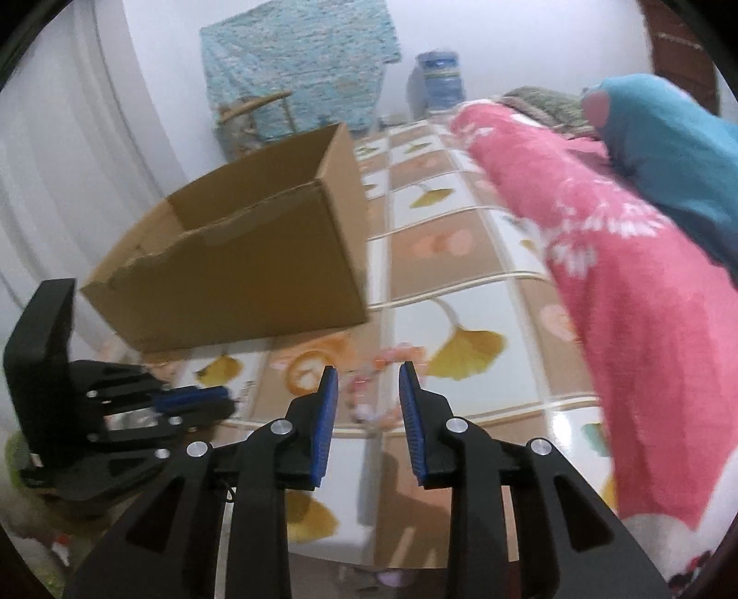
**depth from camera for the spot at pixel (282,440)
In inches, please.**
I'd estimate 2.8 inches.

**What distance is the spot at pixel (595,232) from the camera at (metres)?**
Roughly 0.194 metres from the viewpoint.

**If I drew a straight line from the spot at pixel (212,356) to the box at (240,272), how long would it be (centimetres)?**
The distance is about 10.8 centimetres.

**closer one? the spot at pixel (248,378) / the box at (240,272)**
That's the box at (240,272).

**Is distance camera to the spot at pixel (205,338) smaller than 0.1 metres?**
no

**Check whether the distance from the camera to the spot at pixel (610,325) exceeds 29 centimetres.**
no

